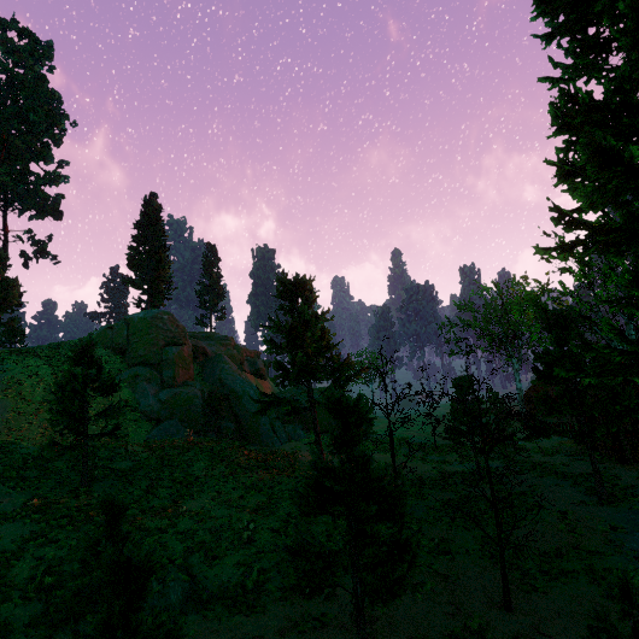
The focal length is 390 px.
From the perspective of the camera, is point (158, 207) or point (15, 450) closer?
point (15, 450)

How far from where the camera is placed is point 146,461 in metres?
19.5

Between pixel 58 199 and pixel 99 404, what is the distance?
33.8 m

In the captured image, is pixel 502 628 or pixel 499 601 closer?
pixel 502 628

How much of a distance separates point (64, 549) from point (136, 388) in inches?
712

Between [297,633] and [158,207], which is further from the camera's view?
[158,207]

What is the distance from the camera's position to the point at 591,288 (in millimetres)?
22007

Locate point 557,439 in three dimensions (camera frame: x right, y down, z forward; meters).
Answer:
(20.68, 10.46, 33.64)

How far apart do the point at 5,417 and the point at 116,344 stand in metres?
9.04

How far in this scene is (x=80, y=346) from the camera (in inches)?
633

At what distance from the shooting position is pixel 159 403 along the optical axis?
93.0 ft

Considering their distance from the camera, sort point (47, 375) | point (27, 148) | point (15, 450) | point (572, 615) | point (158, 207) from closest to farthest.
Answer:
point (572, 615) < point (15, 450) < point (47, 375) < point (158, 207) < point (27, 148)

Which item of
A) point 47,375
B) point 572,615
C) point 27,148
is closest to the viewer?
point 572,615

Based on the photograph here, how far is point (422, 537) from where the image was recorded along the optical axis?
606 inches

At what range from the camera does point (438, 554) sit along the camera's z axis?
1441cm

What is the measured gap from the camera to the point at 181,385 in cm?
3063

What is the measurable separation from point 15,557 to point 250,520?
7488 millimetres

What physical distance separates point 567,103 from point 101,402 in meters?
30.7

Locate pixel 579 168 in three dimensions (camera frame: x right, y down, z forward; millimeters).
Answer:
(8751, -5097, 12996)

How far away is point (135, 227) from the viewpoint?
43264 millimetres

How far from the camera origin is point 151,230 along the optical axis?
1685 inches

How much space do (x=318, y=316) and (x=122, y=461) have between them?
12.5m

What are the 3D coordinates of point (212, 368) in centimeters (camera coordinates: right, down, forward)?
(-965, 442, 3477)
